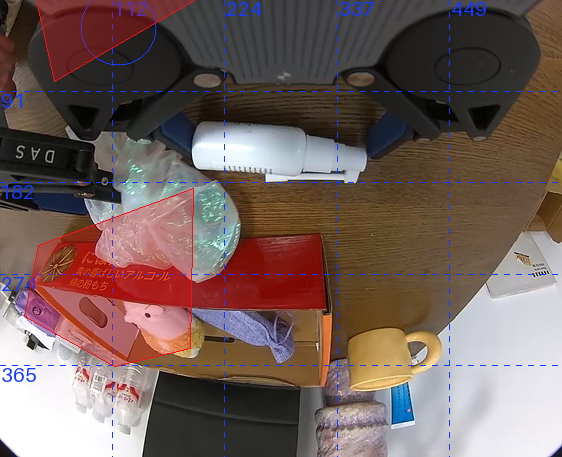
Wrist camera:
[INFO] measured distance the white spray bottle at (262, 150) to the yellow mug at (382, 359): 12.4 inches
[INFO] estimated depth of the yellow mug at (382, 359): 11.8 inches
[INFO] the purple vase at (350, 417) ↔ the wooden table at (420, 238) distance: 13.0 inches
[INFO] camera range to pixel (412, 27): 1.5 inches
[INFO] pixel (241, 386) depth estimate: 14.9 inches
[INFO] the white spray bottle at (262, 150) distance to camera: 5.0 inches
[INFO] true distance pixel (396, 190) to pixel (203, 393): 16.8 inches
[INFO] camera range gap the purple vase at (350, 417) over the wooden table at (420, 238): 4.8 inches
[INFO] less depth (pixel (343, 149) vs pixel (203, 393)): pixel (343, 149)
